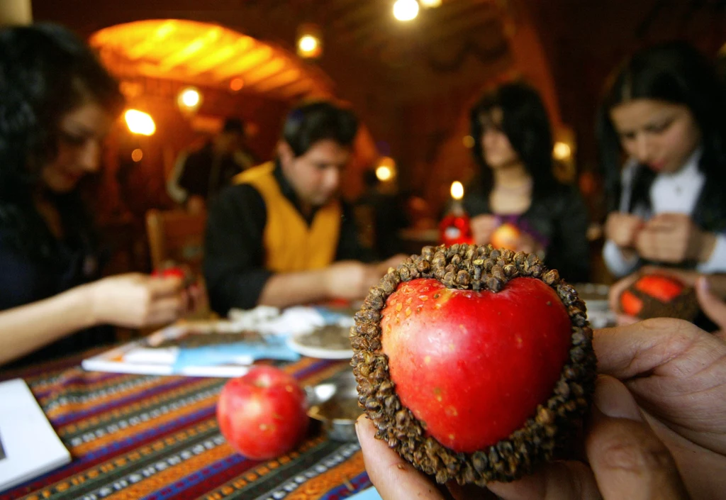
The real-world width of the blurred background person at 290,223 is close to 46.0 cm.
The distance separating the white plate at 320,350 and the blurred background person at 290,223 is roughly 53.8 cm.
